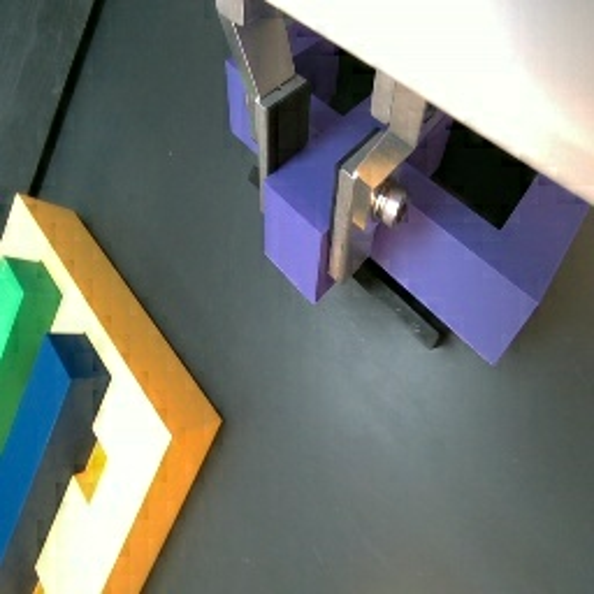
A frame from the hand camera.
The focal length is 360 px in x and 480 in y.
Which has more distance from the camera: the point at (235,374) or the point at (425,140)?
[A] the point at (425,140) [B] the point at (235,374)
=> B
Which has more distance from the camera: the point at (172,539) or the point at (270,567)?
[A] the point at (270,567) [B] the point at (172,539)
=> B
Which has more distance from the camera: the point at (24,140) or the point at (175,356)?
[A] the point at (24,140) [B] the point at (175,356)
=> A
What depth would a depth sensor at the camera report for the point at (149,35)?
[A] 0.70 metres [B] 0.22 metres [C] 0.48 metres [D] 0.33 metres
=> D
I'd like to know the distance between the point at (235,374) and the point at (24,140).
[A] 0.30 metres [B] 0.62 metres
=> A
